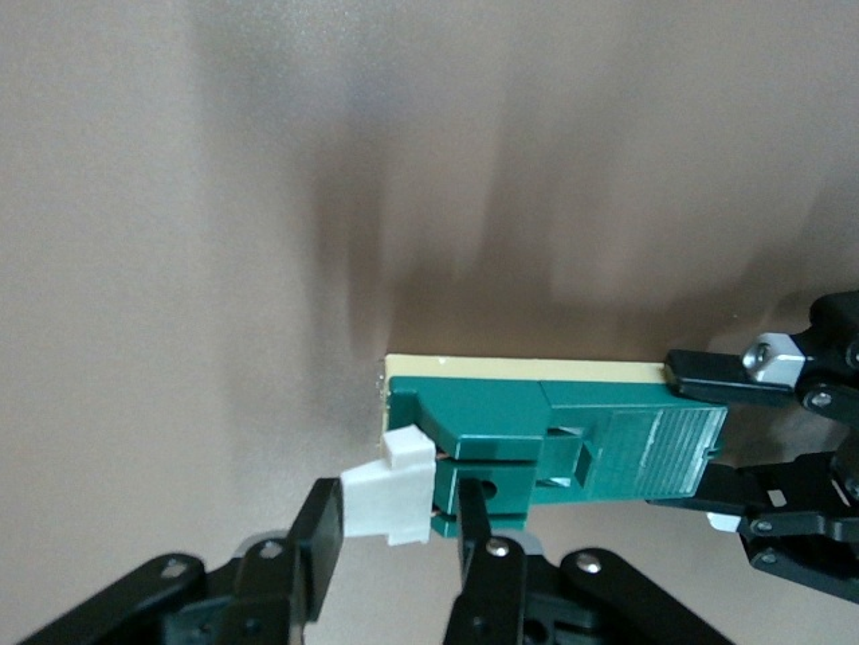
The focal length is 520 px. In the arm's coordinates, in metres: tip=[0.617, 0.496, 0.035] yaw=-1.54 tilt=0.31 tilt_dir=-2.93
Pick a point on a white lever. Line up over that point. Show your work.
White lever: at (387, 499)
Going straight down, the gripper lands at: (398, 514)
Error right in the image ≈ -0.004 m
Error up in the image ≈ 0.016 m
Image right, in the arm's axes = (cos(yaw), sin(yaw)) = (cos(-1.54), sin(-1.54)) = (0.031, -1.000)
Image up, in the arm's axes = (-sin(yaw), cos(yaw)) = (1.000, 0.031)
Move = error right · image right + error up · image up = -0.004 · (0.031, -1.000) + 0.016 · (1.000, 0.031) = (0.016, 0.004) m
New position = tip + move = (0.617, 0.496) + (0.016, 0.004) = (0.633, 0.500) m
Length of the move = √(0.016² + 0.004²) = 0.016 m
Lined up already (within 0.02 m)? 0.016 < 0.02, so yes
